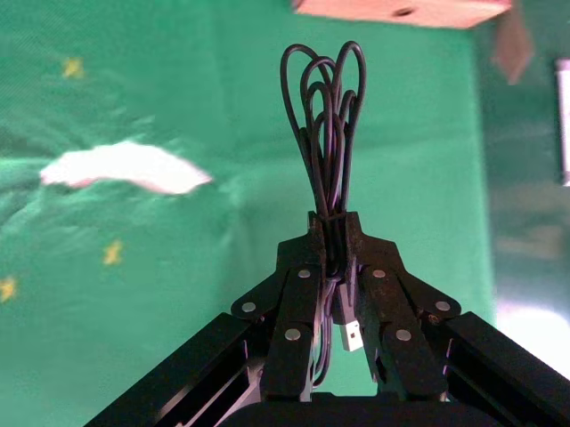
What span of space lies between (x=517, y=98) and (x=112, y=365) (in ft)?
1.480

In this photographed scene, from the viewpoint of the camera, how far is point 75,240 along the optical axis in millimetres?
265

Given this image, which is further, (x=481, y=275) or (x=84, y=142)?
(x=481, y=275)

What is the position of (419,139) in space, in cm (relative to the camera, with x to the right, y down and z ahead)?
(12.5, -6.9, 35.5)

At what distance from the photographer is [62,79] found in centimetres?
25.8

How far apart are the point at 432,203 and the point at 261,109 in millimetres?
185

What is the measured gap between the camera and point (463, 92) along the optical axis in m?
0.371

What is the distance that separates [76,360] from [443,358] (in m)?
0.259

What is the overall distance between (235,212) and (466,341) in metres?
0.229

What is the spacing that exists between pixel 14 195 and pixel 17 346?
0.320ft

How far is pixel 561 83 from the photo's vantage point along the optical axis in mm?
416

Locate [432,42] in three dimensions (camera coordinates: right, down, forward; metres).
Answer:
(0.138, -0.161, 0.356)

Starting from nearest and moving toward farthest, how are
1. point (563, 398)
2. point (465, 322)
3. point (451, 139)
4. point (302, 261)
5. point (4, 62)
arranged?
point (563, 398)
point (465, 322)
point (302, 261)
point (4, 62)
point (451, 139)

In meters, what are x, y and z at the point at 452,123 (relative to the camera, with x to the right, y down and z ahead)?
(0.163, -0.088, 0.368)

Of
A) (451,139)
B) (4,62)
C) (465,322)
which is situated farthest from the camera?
(451,139)

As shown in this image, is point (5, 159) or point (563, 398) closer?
point (563, 398)

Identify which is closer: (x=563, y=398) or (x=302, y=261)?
(x=563, y=398)

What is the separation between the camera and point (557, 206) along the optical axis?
42.8 centimetres

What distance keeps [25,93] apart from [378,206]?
27.1 centimetres

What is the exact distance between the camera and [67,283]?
26.5cm

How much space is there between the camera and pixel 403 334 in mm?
87

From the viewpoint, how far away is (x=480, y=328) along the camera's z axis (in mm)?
90

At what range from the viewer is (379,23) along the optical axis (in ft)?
1.100
